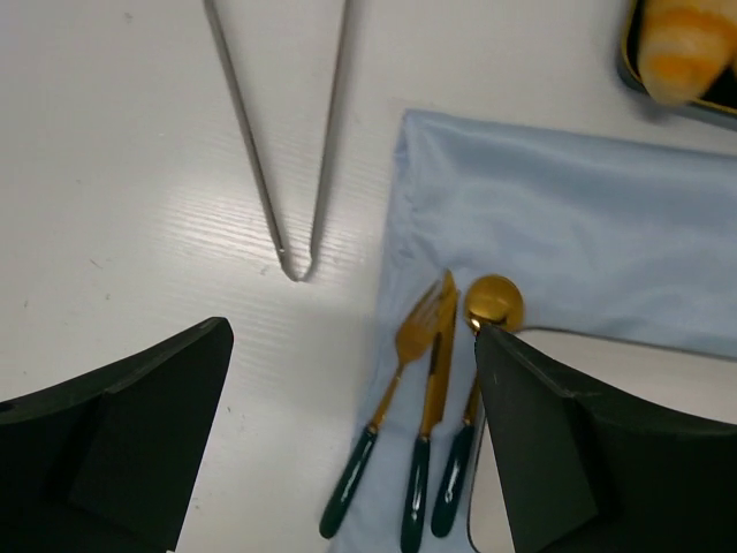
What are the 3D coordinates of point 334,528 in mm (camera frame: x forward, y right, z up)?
(306, -23, -168)

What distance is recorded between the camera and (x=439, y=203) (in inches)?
11.69

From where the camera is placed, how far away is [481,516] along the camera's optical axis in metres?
0.290

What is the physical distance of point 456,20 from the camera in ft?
1.007

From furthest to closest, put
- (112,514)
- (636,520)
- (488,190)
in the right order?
(488,190)
(112,514)
(636,520)

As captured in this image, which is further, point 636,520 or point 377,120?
point 377,120

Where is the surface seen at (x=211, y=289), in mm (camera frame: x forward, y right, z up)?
(310, -108, -6)

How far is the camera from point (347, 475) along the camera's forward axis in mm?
304

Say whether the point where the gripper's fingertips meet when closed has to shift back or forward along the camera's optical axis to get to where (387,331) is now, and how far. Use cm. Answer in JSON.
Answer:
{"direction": "forward", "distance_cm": 15.2}

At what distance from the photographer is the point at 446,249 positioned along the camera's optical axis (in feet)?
0.998

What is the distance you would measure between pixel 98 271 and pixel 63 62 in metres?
0.144

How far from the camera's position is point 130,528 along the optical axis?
91 mm

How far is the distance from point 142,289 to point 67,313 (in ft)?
0.181

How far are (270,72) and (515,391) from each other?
27.9 centimetres

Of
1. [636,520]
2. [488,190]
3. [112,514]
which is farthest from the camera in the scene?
[488,190]

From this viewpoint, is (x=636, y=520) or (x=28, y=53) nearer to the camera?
(x=636, y=520)

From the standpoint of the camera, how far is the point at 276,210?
1.013ft

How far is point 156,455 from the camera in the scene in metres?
0.101

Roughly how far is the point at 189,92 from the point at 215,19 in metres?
0.053

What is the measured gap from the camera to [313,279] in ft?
1.017

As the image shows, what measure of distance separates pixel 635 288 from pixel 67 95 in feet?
1.346

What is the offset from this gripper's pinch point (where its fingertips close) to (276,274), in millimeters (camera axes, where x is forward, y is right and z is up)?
(160, -57, 21)

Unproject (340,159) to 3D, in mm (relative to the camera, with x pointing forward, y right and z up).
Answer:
(308, -19, 83)

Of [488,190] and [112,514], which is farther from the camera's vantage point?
[488,190]

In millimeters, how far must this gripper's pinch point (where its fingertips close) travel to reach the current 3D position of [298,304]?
166

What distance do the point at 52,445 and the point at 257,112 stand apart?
0.278 meters

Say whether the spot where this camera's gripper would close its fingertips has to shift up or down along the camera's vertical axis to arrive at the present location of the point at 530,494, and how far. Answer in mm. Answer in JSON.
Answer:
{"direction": "down", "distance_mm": 31}
